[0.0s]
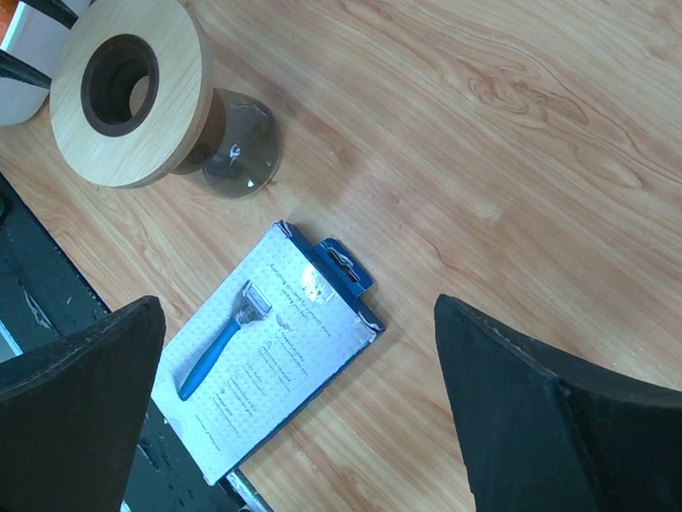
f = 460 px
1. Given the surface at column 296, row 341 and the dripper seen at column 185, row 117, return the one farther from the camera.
surface at column 296, row 341
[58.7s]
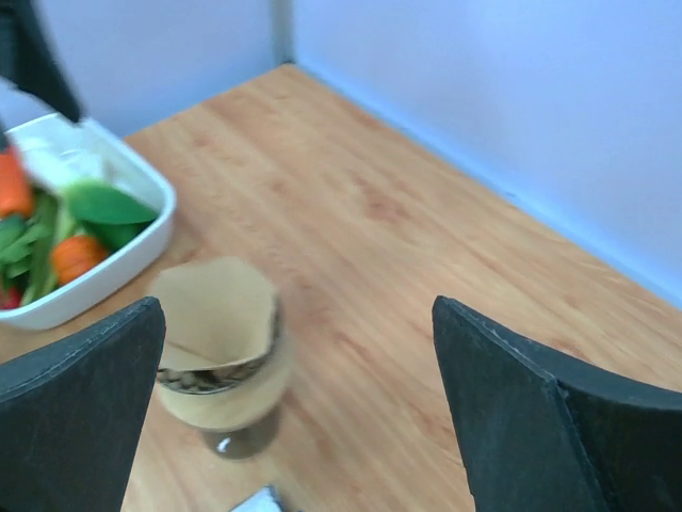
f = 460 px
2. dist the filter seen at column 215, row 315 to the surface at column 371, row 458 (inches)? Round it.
9
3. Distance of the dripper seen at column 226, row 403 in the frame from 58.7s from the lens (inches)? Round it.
14
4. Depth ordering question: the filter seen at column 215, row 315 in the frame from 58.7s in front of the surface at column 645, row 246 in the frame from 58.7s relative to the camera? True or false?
true
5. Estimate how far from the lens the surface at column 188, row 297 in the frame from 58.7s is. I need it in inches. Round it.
14
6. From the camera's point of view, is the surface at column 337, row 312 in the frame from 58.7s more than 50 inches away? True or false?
false
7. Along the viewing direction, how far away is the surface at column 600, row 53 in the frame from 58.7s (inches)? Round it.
21
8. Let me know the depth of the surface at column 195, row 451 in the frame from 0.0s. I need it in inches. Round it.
14
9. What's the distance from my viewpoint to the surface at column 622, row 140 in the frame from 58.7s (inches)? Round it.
22
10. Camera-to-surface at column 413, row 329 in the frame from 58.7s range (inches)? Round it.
22
